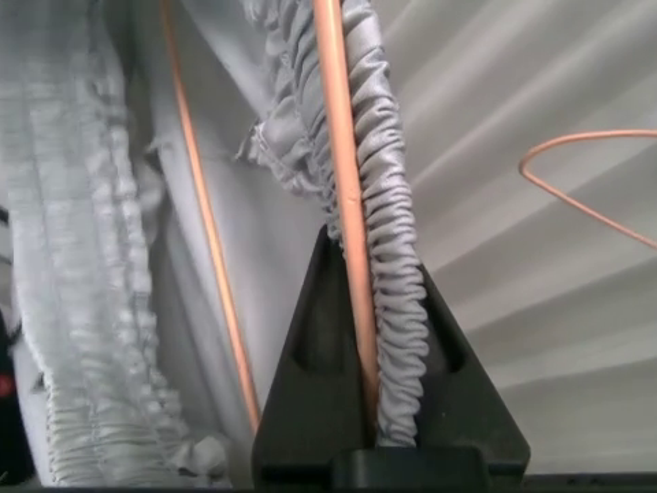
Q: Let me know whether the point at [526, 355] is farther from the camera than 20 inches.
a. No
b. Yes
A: b
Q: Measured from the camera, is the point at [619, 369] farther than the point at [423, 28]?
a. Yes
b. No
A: b
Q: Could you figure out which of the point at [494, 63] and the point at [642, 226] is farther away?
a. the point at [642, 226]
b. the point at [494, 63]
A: b
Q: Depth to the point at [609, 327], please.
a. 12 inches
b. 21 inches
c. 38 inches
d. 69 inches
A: c
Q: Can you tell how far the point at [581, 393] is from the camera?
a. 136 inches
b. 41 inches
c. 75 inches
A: b
